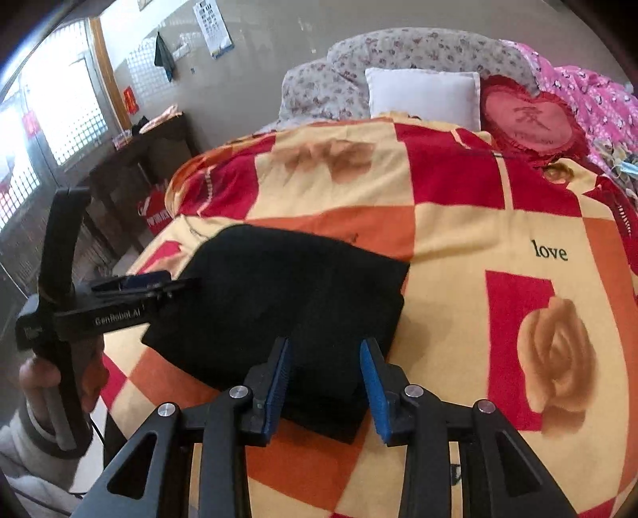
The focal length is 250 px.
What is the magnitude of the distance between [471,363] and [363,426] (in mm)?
86

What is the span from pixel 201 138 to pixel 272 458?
5.751ft

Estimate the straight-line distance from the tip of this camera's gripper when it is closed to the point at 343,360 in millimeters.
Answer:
27

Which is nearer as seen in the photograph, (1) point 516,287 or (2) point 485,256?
(1) point 516,287

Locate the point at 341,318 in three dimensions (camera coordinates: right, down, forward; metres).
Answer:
(0.015, 0.026, 0.164)

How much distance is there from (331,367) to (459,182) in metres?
0.24

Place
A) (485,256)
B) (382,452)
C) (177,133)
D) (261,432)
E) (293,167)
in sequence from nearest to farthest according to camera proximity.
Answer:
1. (261,432)
2. (382,452)
3. (485,256)
4. (293,167)
5. (177,133)

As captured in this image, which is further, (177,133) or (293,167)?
(177,133)

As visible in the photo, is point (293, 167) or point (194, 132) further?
point (194, 132)

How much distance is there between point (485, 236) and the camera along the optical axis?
0.688ft

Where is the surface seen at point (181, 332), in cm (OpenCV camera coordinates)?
(-11.0, 4.2, 17.1)

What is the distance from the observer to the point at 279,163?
13.01 inches

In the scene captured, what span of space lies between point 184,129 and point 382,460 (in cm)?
182.7

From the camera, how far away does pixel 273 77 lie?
2.907ft

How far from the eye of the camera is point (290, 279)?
184 millimetres

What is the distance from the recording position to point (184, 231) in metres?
0.36

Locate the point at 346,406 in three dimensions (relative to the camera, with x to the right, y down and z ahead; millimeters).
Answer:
(16, 78, 137)

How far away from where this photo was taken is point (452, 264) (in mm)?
202

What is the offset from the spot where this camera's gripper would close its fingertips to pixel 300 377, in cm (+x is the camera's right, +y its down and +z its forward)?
(-1.3, 2.4, 1.6)

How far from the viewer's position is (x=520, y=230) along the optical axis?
0.20m

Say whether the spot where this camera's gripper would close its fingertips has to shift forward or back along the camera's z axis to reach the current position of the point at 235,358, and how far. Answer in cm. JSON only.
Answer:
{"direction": "forward", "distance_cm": 2.9}

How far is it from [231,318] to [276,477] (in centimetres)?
12.0

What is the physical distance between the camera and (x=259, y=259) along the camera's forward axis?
7.70 inches

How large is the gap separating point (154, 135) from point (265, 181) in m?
1.36

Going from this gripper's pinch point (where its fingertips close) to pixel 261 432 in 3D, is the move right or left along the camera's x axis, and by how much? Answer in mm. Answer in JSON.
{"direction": "left", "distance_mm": 19}

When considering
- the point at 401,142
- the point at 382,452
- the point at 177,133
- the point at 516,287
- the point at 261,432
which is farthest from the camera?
the point at 177,133

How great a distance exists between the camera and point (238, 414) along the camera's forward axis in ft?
0.22
